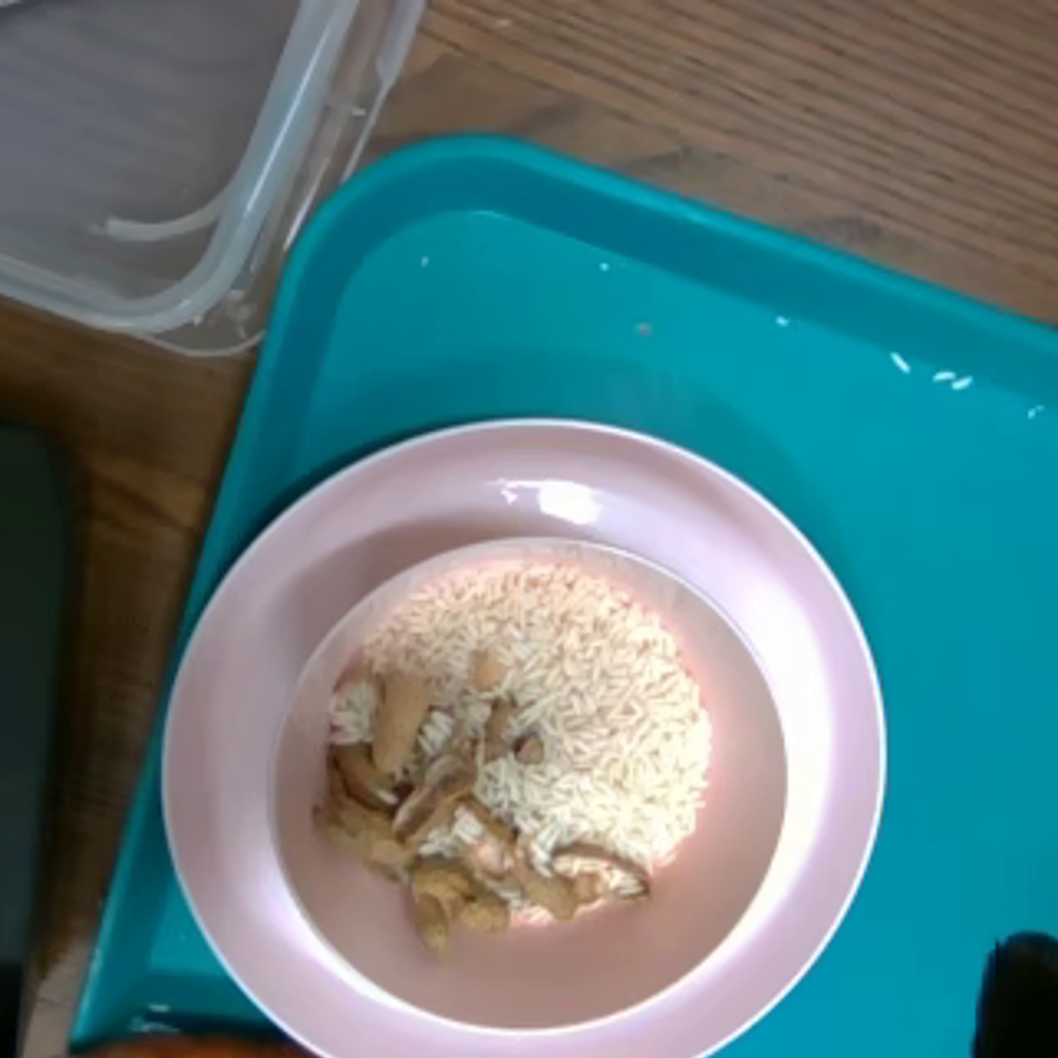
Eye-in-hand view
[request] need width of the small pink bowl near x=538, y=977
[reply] 12.7 cm
